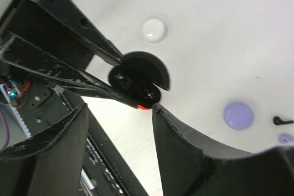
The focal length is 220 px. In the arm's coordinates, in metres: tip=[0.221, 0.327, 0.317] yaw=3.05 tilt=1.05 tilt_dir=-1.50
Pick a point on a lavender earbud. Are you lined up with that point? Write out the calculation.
Lavender earbud: at (288, 139)
Going straight down, the gripper lands at: (133, 109)
Offset right in the picture ≈ 0.221 m
Offset up in the picture ≈ -0.048 m
Picture right, in the arm's axes = (cos(yaw), sin(yaw)) = (cos(3.05), sin(3.05)) = (-0.996, 0.091)
Picture up, in the arm's axes = (-sin(yaw), cos(yaw)) = (-0.091, -0.996)
Move = offset right × picture right + offset up × picture up = 0.221 × (-0.996, 0.091) + (-0.048) × (-0.091, -0.996) = (-0.216, 0.068) m
Goal = tip + move = (0.221, 0.327) + (-0.216, 0.068) = (0.005, 0.395) m
Distance to move = √((-0.216)² + 0.068²) = 0.226 m
Lined up (within 0.02 m)? 0.226 ≥ 0.02, so no
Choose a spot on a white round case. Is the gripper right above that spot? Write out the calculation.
White round case: at (155, 29)
Going straight down, the gripper lands at: (133, 109)
Offset right in the picture ≈ -0.006 m (measured parallel to the ground, though from here the point appears right of the landing spot)
Offset up in the picture ≈ 0.170 m
Picture right, in the arm's axes = (cos(yaw), sin(yaw)) = (cos(3.05), sin(3.05)) = (-0.996, 0.091)
Picture up, in the arm's axes = (-sin(yaw), cos(yaw)) = (-0.091, -0.996)
Move = offset right × picture right + offset up × picture up = -0.006 × (-0.996, 0.091) + 0.170 × (-0.091, -0.996) = (-0.009, -0.170) m
Goal = tip + move = (0.221, 0.327) + (-0.009, -0.170) = (0.212, 0.157) m
Distance to move = √((-0.009)² + (-0.170)²) = 0.170 m
Lined up (within 0.02 m)? 0.170 ≥ 0.02, so no
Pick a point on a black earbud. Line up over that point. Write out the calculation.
Black earbud: at (278, 120)
Going straight down, the gripper lands at: (133, 109)
Offset right in the picture ≈ 0.208 m
Offset up in the picture ≈ -0.017 m
Picture right, in the arm's axes = (cos(yaw), sin(yaw)) = (cos(3.05), sin(3.05)) = (-0.996, 0.091)
Picture up, in the arm's axes = (-sin(yaw), cos(yaw)) = (-0.091, -0.996)
Move = offset right × picture right + offset up × picture up = 0.208 × (-0.996, 0.091) + (-0.017) × (-0.091, -0.996) = (-0.206, 0.036) m
Goal = tip + move = (0.221, 0.327) + (-0.206, 0.036) = (0.015, 0.363) m
Distance to move = √((-0.206)² + 0.036²) = 0.209 m
Lined up before the move (within 0.02 m)? 0.209 ≥ 0.02, so no
